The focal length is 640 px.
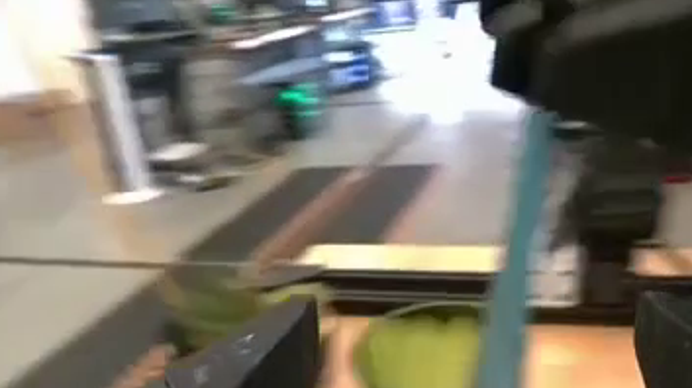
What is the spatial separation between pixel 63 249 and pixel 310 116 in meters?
2.19

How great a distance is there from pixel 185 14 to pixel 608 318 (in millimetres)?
4456

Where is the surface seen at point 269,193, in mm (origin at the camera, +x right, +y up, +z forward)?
(-449, 1, 3928)

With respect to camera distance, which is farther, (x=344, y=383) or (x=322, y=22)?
(x=322, y=22)

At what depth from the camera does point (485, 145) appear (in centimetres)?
427.6

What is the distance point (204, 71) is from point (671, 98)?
4774mm

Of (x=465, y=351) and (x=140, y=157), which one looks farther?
(x=140, y=157)

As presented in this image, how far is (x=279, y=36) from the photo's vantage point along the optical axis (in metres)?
5.13

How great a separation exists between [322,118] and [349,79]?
1.714ft

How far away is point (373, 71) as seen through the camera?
5.72m

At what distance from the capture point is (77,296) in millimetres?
2909

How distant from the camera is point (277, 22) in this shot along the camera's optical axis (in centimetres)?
528.4

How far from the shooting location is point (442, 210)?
10.544ft

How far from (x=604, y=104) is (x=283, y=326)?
83 millimetres

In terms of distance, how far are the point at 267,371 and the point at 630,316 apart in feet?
1.90

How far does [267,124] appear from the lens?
5.00m

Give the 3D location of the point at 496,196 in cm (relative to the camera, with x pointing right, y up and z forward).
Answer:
(80.0, -1.7, 328.6)

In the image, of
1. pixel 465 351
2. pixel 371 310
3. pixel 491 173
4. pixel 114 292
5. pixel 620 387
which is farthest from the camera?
pixel 491 173

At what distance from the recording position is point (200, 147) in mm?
4658

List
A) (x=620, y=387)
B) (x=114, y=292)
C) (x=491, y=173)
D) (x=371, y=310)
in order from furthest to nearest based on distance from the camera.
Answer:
(x=491, y=173)
(x=114, y=292)
(x=371, y=310)
(x=620, y=387)

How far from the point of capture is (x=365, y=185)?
12.525 ft

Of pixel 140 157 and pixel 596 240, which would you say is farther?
pixel 140 157

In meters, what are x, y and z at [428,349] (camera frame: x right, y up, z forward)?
(0.048, -0.090, 0.361)
